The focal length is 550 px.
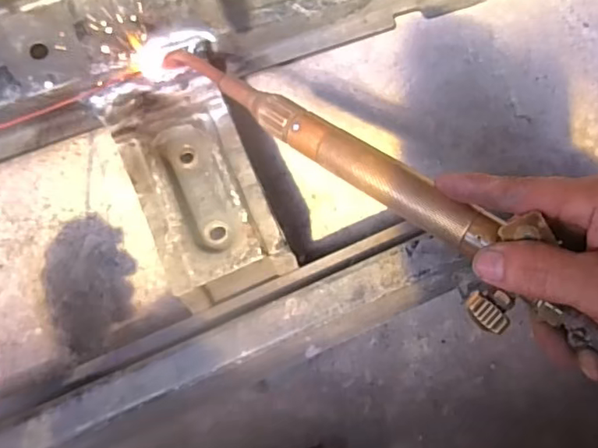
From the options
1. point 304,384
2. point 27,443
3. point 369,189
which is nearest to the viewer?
point 369,189

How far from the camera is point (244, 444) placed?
524mm

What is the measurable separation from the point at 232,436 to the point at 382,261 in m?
0.223

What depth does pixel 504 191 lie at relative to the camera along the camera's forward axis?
262 mm

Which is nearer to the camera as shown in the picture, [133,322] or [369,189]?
[369,189]

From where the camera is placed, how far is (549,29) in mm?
542

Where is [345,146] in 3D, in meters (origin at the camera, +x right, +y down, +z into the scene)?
(0.029, -0.047, 0.324)

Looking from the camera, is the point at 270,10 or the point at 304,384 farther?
the point at 304,384

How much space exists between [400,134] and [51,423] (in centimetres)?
37.8

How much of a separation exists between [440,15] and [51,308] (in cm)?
46.5

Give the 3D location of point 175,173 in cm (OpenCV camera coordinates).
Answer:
(-9.9, -4.3, 47.1)

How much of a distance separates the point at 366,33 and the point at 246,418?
1.248 ft

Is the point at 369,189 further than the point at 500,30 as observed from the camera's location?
No

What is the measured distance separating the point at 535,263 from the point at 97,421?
347 millimetres

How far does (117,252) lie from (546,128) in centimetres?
43.6

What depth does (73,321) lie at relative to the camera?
530 millimetres

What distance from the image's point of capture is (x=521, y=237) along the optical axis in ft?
0.815

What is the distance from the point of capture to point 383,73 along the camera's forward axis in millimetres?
543

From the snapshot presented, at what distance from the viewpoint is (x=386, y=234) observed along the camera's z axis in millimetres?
469

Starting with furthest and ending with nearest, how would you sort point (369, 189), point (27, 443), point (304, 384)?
1. point (304, 384)
2. point (27, 443)
3. point (369, 189)

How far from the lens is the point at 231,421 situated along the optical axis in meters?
0.525

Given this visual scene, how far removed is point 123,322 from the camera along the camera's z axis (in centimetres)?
53.3

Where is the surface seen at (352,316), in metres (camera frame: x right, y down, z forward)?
(0.046, 0.076, 0.457)
